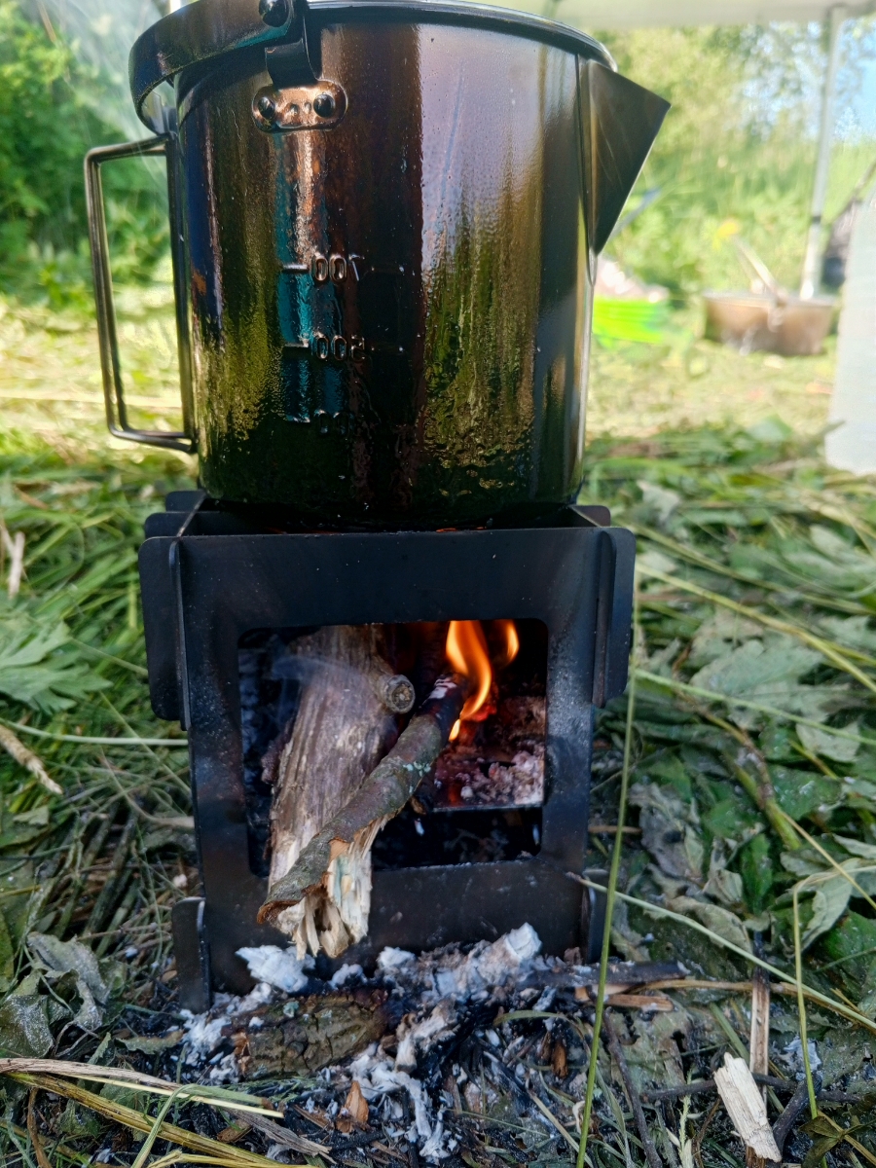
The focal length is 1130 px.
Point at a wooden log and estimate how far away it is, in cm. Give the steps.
Position in the image: (331, 751)
Endpoints: (300, 952), (349, 627)
Size in the image = √((349 - 300)² + (952 - 627)²) = 329 px
Actual size ≈ 10.6 cm
Distance = focal length · actual size / size in the image = 1130 · 10.6 / 329 = 36.4 cm
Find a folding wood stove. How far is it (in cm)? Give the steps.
Position in the image: (379, 586)
Endpoints: (162, 716), (624, 677)
Size in the image = √((624 - 162)² + (716 - 677)²) = 464 px
Actual size ≈ 13.9 cm
Distance = focal length · actual size / size in the image = 1130 · 13.9 / 464 = 33.9 cm
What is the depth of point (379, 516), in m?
0.318
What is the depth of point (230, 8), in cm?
28.4
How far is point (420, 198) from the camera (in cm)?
29.5
